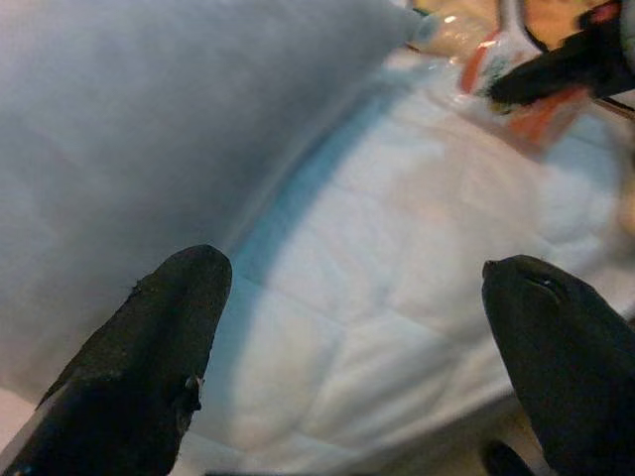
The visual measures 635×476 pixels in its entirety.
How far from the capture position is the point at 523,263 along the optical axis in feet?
0.29

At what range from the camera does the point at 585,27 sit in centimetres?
26.7

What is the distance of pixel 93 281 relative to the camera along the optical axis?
0.16 metres

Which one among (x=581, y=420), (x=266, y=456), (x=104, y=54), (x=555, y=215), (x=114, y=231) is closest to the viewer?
(x=581, y=420)

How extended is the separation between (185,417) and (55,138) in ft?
0.49

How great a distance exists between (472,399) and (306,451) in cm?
14.2

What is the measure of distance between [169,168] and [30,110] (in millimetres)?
61

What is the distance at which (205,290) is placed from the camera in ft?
0.29

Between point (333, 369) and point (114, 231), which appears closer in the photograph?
point (114, 231)

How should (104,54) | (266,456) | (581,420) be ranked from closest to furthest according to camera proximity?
(581,420), (104,54), (266,456)

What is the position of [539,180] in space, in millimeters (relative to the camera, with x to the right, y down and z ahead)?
(179, -47, 329)

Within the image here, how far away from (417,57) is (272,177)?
10.20 inches

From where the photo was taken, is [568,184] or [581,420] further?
[568,184]

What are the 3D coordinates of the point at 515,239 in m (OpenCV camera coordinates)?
(0.151, 0.001, 0.311)

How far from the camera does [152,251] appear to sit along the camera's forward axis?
173mm

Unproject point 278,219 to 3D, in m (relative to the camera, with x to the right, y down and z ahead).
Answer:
(-0.032, -0.014, 0.313)

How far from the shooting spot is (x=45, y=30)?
19.4cm

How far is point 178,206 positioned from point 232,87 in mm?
74

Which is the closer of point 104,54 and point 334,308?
point 104,54

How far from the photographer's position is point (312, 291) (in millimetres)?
286

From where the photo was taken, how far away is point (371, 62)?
31.8 cm

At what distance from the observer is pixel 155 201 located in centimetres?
17.7

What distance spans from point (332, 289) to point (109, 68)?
186 millimetres
